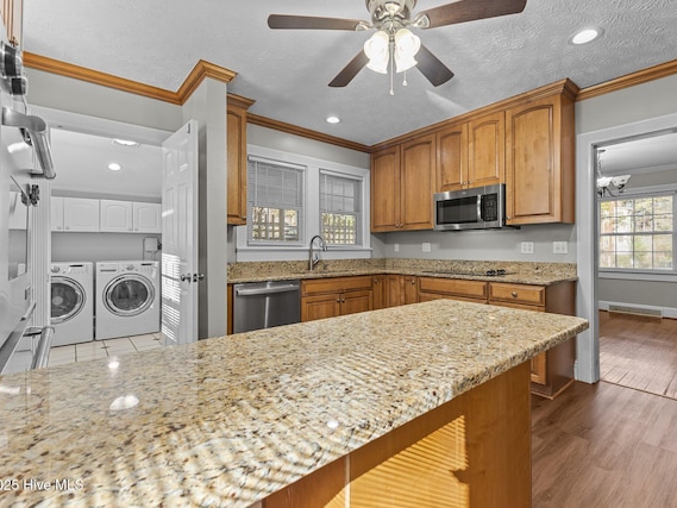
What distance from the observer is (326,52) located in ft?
7.96

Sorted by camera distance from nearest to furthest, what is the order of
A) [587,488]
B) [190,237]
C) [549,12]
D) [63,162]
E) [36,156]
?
[36,156]
[587,488]
[549,12]
[190,237]
[63,162]

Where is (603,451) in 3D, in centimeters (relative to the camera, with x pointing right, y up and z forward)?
(152, -113, 195)

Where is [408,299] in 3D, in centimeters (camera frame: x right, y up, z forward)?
(74, -48, 369)

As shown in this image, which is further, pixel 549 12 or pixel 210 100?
pixel 210 100

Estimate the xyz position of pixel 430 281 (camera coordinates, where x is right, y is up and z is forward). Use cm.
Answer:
(91, -27, 346)

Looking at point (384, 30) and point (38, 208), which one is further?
point (38, 208)

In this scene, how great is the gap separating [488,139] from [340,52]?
1729mm

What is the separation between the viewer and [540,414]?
2395mm

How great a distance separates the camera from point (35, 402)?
1.70 ft

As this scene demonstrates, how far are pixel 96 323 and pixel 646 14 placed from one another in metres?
6.37

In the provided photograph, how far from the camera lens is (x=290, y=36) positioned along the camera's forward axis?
88.8 inches

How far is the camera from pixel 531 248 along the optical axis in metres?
3.36

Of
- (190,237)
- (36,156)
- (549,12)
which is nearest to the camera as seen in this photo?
(36,156)

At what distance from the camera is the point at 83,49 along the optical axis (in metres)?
2.47

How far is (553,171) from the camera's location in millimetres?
2904

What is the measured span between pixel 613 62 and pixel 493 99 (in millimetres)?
894

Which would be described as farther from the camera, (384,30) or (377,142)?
(377,142)

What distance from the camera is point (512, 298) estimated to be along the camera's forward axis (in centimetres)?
282

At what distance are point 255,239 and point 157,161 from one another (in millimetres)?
2669

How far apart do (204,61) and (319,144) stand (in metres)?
1.82

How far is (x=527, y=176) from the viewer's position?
3071mm

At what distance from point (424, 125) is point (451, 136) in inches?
13.6
